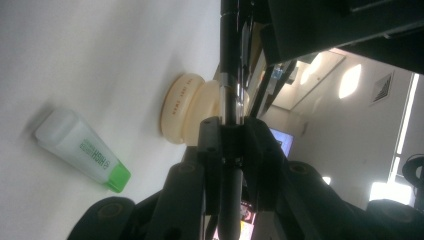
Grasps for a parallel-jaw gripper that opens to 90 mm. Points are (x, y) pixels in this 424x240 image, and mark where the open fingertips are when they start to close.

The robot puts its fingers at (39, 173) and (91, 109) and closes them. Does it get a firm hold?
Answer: Yes

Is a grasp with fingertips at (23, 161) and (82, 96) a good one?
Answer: No

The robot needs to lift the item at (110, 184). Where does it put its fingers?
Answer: [[71, 187], [109, 134]]

